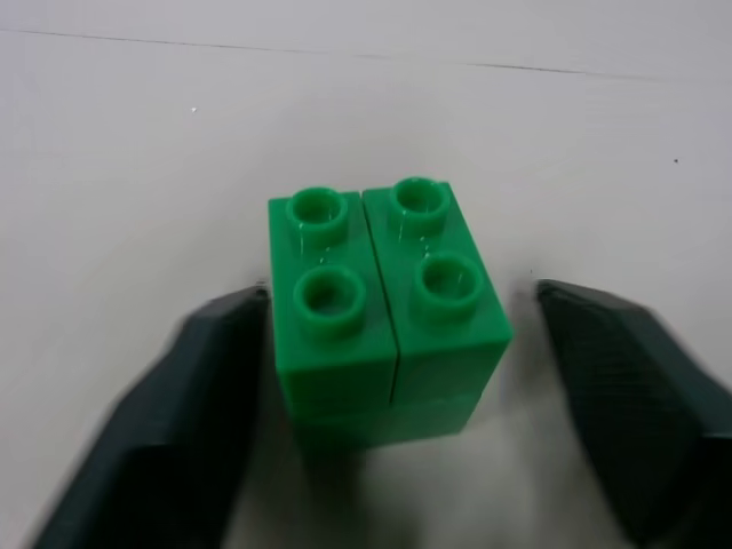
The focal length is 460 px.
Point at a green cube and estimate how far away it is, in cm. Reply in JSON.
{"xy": [453, 332], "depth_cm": 6.8}
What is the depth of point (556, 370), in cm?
9.7
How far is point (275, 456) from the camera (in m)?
0.086
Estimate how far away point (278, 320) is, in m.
0.070
